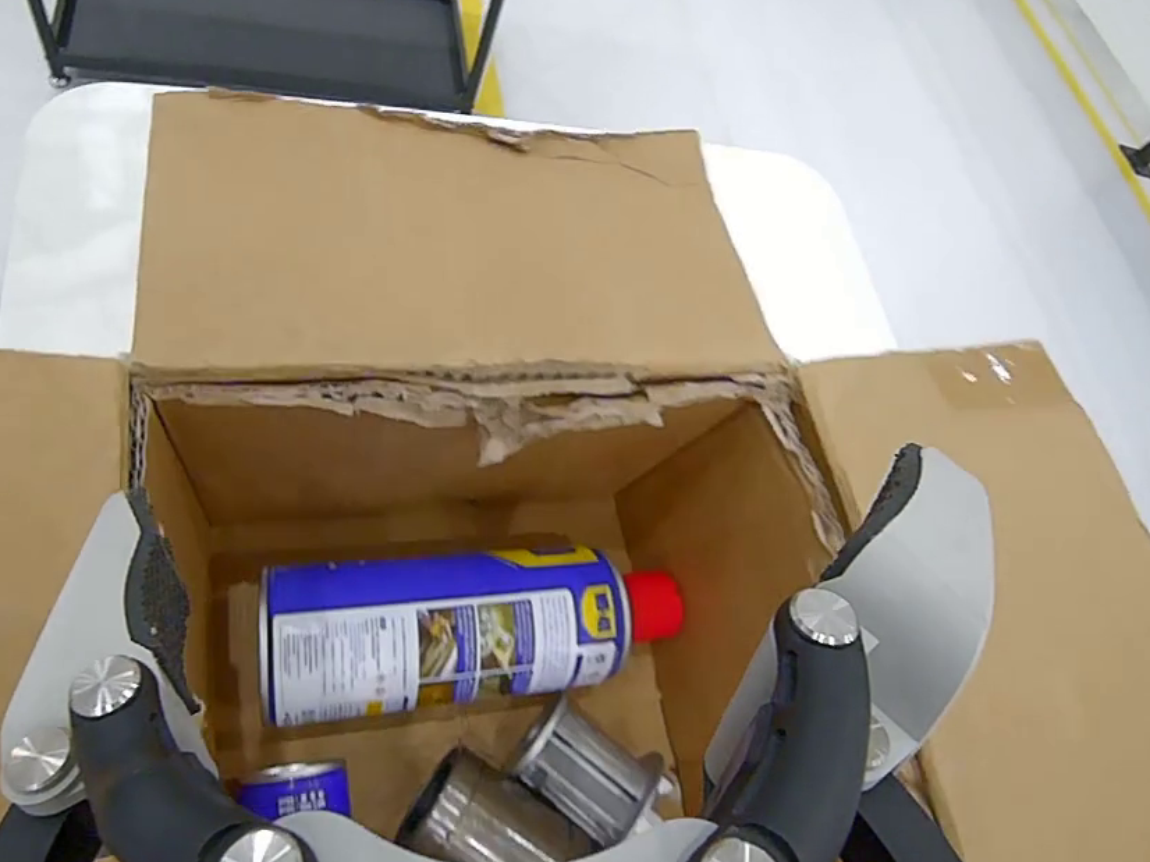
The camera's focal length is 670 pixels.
### Give the pixel coordinates of a blue spray can. If something is missing from the image, reply 'absent'.
column 435, row 634

### Point to a small blue can, then give the depth in centimetres. If something is missing from the image, reply 'absent'.
column 291, row 788, 26.3 cm

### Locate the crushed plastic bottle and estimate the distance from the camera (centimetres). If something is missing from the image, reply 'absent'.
absent

### Give the depth of the red cap relative to the camera. (in centimetres) Reply in plain English. If something is missing from the image, reply 'absent'.
Approximately 32.5 cm.

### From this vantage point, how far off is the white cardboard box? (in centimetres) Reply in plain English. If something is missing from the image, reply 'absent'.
absent

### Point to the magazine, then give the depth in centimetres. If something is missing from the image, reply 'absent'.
absent

